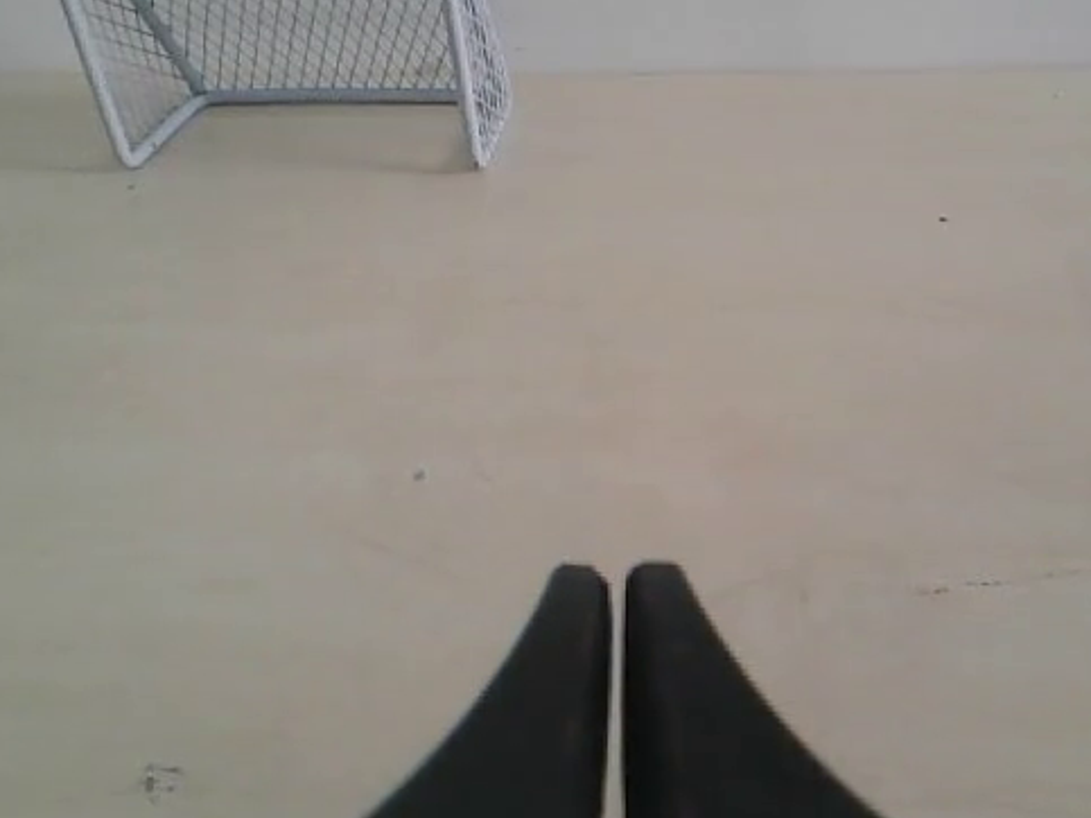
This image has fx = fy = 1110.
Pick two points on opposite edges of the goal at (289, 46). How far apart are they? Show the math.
True size ≈ 21.4 cm
Edges: (79, 55), (496, 39)
Size in pixels = √((496 − 79)² + (55 − 39)²) = 417 px
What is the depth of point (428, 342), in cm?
45.9
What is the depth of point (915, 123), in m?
0.598
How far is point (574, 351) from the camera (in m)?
0.447
